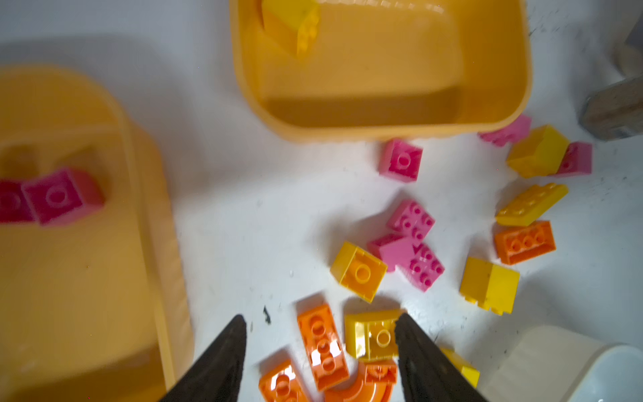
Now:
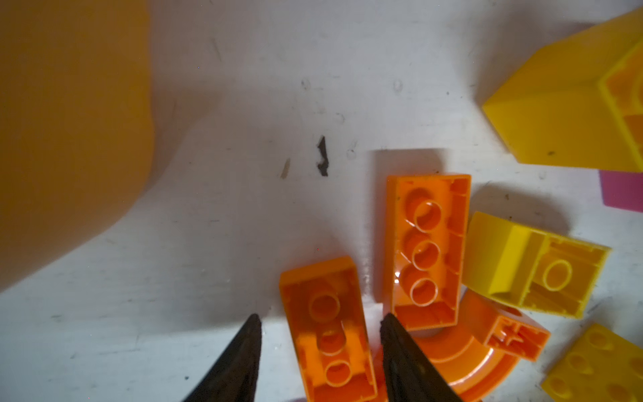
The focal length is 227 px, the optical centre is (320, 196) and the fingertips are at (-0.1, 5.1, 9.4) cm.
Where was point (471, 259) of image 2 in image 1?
[348, 341]
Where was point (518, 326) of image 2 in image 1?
[380, 368]
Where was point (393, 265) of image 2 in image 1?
[311, 356]
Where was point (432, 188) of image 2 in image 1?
[319, 313]
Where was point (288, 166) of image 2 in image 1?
[252, 325]
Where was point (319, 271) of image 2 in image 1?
[275, 373]
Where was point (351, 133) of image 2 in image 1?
[277, 300]
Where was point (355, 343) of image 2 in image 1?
[303, 399]
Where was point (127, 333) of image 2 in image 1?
out of view
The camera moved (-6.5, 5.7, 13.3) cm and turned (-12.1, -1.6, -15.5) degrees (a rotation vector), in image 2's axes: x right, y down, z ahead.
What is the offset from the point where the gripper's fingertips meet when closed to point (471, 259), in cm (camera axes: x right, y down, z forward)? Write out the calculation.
Match in image 1: (348, 341)
Lens distortion: small
Without the rotation = (348, 341) rotated by (12.1, 1.6, 15.5) degrees = (321, 284)
Disparity in x = 321 − 471 = -150 px
Pixels from centre = 321 − 320 = 1 px
Depth = (focal length × move right − pixels from centre × move ahead) / disparity = (227 × (-6.5) − 1 × 13.3) / (-150) = (-1475.5 − 13.3) / (-150) = -1488.8 / (-150) = 9.9 cm
Right of the camera ≈ 6.7 cm
Down from the camera ≈ 2.6 cm
Offset = (right, down, depth) − fingertips = (6.7, 2.6, 9.9) − (-0.1, 5.1, 9.4) = (6.8, -2.5, 0.5) cm
Would closing now pinch that exact spot? no
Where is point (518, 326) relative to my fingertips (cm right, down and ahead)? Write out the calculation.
Match in image 1: (380, 368)
Lens distortion: small
Without the rotation = (380, 368) rotated by (12.1, 1.6, 15.5) degrees = (342, 312)
Disparity in x = 342 − 518 = -176 px
Pixels from centre = 342 − 320 = 22 px
Depth = (focal length × move right − pixels from centre × move ahead) / disparity = (227 × (-6.5) − 22 × 13.3) / (-176) = (-1475.5 − 292.6) / (-176) = -1768.1 / (-176) = 10.0 cm
Right of the camera ≈ 8.8 cm
Down from the camera ≈ 5.4 cm
Offset = (right, down, depth) − fingertips = (8.8, 5.4, 10.0) − (-0.1, 5.1, 9.4) = (8.9, 0.3, 0.6) cm
Would closing now pinch that exact spot? no
